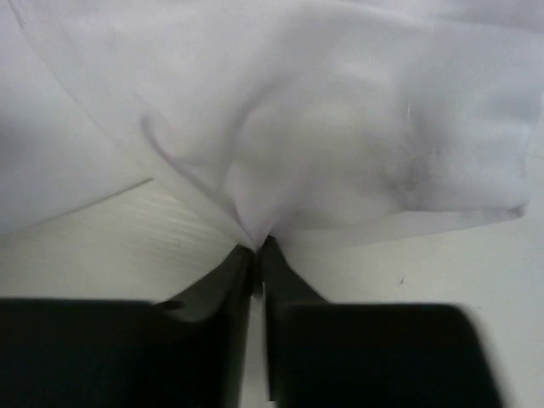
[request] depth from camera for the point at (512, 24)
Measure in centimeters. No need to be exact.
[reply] 12 cm, roughly.
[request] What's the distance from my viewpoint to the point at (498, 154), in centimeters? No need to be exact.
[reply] Around 14 cm.
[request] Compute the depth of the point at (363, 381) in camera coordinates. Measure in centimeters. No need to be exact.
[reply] About 3 cm.
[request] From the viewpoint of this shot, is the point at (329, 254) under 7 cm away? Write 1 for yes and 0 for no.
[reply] 0
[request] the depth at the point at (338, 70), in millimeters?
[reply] Maybe 129 mm.
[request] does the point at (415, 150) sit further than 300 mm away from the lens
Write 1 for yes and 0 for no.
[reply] 0
